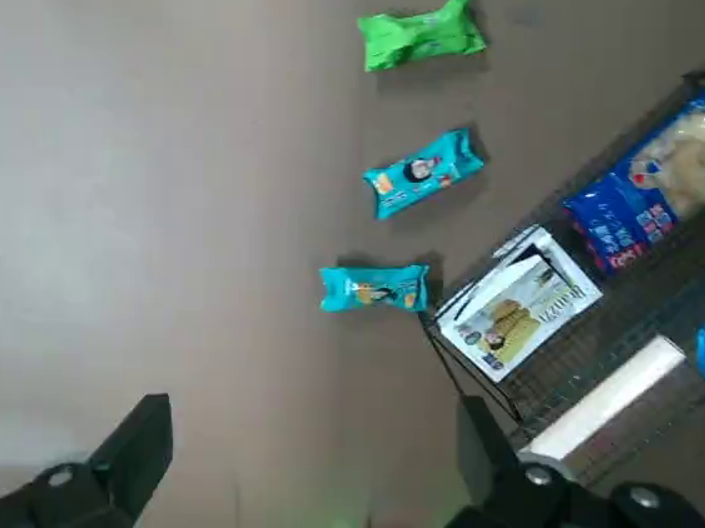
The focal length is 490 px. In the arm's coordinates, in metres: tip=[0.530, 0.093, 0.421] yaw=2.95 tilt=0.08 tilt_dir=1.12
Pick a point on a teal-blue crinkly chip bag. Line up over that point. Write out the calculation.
Teal-blue crinkly chip bag: pixel (447, 159)
Where the gripper would land: (346, 206)
Offset right in the picture ≈ 0.111 m
Offset up in the picture ≈ 0.055 m
Picture right, in the arm's axes = (cos(yaw), sin(yaw)) = (cos(2.95), sin(2.95)) = (-0.982, 0.190)
Picture up, in the arm's axes = (-sin(yaw), cos(yaw)) = (-0.190, -0.982)
Move = offset right * picture right + offset up * picture up = 0.111 * (-0.982, 0.190) + 0.055 * (-0.190, -0.982) = (-0.119, -0.033) m
Goal = tip + move = (0.530, 0.093) + (-0.119, -0.033) = (0.411, 0.060) m
Distance to move = sqrt((-0.119)^2 + (-0.033)^2) = 0.123 m
Lined up already (within 0.02 m)? 0.123 >= 0.02, so no
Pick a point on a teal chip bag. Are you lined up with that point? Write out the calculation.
Teal chip bag: pixel (352, 287)
Where the gripper would land: (346, 206)
Offset right in the picture ≈ 0.008 m
Offset up in the picture ≈ -0.086 m
Picture right, in the arm's axes = (cos(yaw), sin(yaw)) = (cos(2.95), sin(2.95)) = (-0.982, 0.190)
Picture up, in the arm's axes = (-sin(yaw), cos(yaw)) = (-0.190, -0.982)
Move = offset right * picture right + offset up * picture up = 0.008 * (-0.982, 0.190) + (-0.086) * (-0.190, -0.982) = (0.008, 0.086) m
Goal = tip + move = (0.530, 0.093) + (0.008, 0.086) = (0.538, 0.179) m
Distance to move = sqrt(0.008^2 + 0.086^2) = 0.086 m
Lined up (within 0.02 m)? 0.086 >= 0.02, so no
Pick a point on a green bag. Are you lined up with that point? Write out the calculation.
Green bag: pixel (397, 40)
Where the gripper would land: (346, 206)
Offset right in the picture ≈ 0.055 m
Offset up in the picture ≈ 0.175 m
Picture right, in the arm's axes = (cos(yaw), sin(yaw)) = (cos(2.95), sin(2.95)) = (-0.982, 0.190)
Picture up, in the arm's axes = (-sin(yaw), cos(yaw)) = (-0.190, -0.982)
Move = offset right * picture right + offset up * picture up = 0.055 * (-0.982, 0.190) + 0.175 * (-0.190, -0.982) = (-0.087, -0.161) m
Goal = tip + move = (0.530, 0.093) + (-0.087, -0.161) = (0.443, -0.068) m
Distance to move = sqrt((-0.087)^2 + (-0.161)^2) = 0.183 m
Lined up (within 0.02 m)? 0.183 >= 0.02, so no
